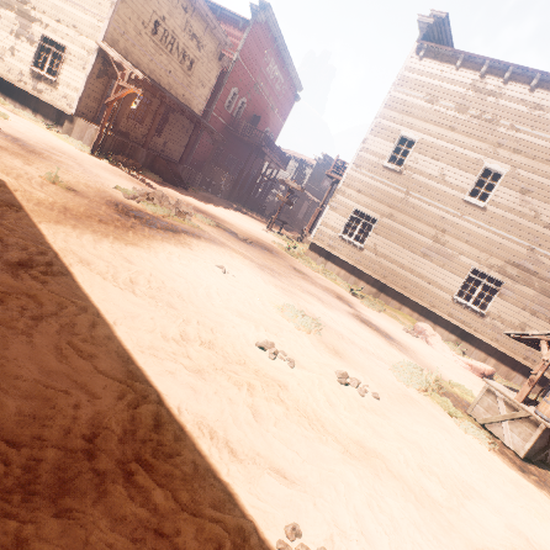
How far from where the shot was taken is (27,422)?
2.50m

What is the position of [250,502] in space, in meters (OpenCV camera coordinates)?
(-0.17, 1.63, 2.75)

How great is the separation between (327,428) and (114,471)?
245cm

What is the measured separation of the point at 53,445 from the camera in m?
2.43

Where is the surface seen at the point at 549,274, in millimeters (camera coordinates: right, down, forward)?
(10585, -3, 14957)

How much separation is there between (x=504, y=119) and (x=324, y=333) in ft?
46.3

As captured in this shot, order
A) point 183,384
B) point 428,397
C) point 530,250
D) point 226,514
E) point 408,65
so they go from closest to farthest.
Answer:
point 226,514 < point 183,384 < point 428,397 < point 530,250 < point 408,65

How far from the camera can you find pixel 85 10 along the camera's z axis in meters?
17.0

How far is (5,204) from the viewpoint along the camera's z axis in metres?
6.00

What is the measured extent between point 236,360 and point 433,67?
18.4 m

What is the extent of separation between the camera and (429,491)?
407 centimetres

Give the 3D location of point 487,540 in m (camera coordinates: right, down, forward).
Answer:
(2.10, 2.62, 3.73)

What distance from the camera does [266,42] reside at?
3022cm

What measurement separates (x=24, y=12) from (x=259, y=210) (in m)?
18.9

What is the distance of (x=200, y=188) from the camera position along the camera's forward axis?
89.6ft

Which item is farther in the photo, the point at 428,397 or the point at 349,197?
the point at 349,197

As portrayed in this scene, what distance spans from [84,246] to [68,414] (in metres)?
3.83

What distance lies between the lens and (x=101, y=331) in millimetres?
3900

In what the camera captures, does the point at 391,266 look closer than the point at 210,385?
No

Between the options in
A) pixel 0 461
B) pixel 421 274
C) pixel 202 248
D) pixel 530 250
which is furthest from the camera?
pixel 421 274

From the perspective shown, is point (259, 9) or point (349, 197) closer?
point (349, 197)

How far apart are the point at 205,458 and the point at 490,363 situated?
52.3 ft

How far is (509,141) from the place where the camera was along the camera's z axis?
52.9 ft
